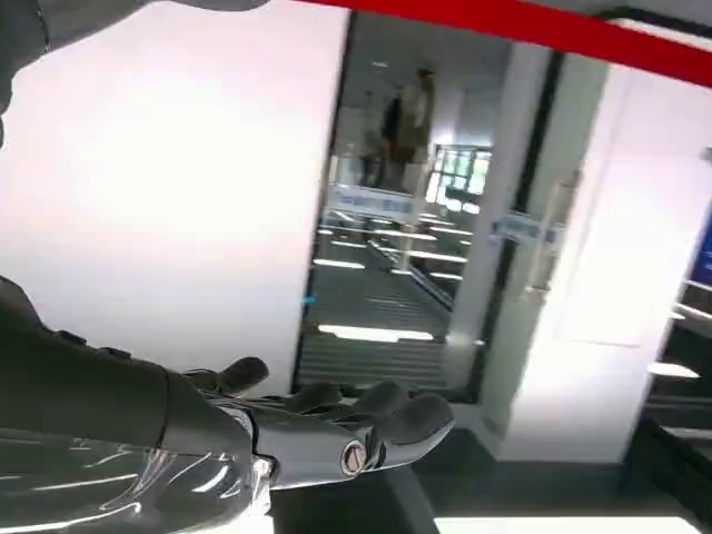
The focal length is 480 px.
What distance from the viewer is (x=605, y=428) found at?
3.433 meters

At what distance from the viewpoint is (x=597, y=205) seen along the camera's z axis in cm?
289.8

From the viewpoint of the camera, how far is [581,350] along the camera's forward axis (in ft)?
10.429

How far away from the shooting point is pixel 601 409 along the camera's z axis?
3.370m

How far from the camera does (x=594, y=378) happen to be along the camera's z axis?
3.274 m

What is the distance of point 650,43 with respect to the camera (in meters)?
0.689
